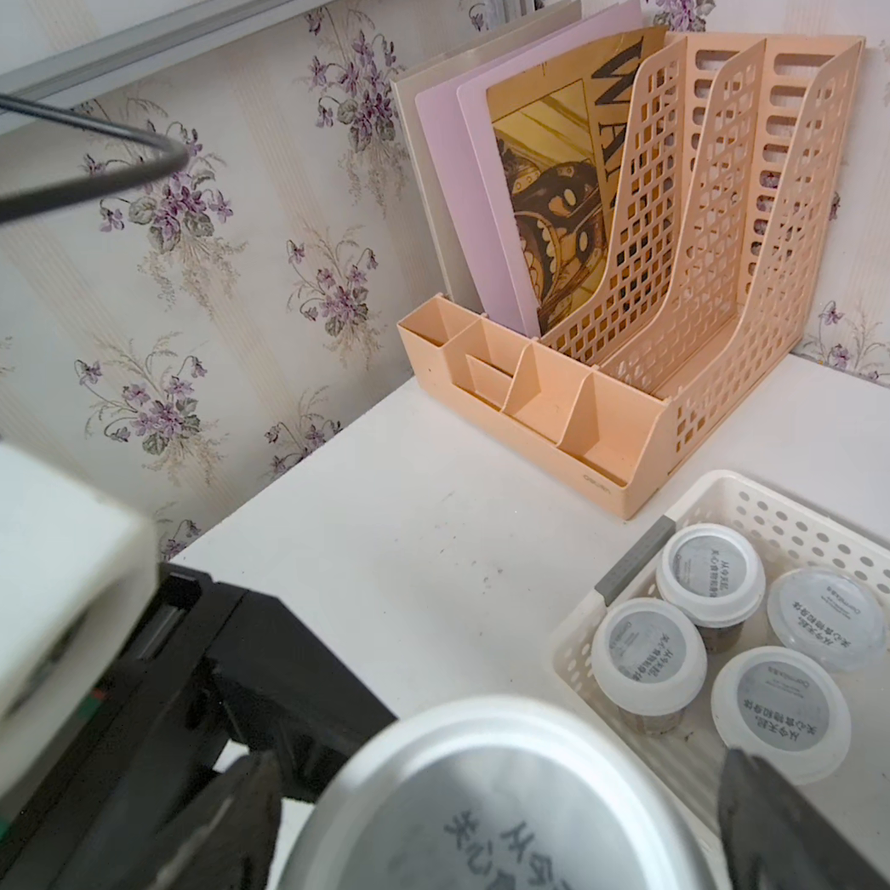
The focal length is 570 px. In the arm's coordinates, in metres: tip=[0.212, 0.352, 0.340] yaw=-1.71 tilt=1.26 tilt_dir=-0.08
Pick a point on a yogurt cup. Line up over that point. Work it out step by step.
Yogurt cup: at (649, 663)
Spot straight below the gripper: (495, 791)
Gap right in the picture ≈ 0.051 m
Gap up in the picture ≈ 0.146 m
Picture right, in the arm's axes = (cos(yaw), sin(yaw)) = (cos(-1.71), sin(-1.71)) = (-0.139, -0.990)
Picture up, in the arm's axes = (-sin(yaw), cos(yaw)) = (0.990, -0.139)
Move = gap right × picture right + gap up × picture up = 0.051 × (-0.139, -0.990) + 0.146 × (0.990, -0.139) = (0.137, -0.071) m
New position = tip + move = (0.212, 0.352) + (0.137, -0.071) = (0.349, 0.281) m
Length of the move = √(0.137² + (-0.071)²) = 0.154 m
Lined up before moving (within 0.02 m)? 0.154 ≥ 0.02, so no
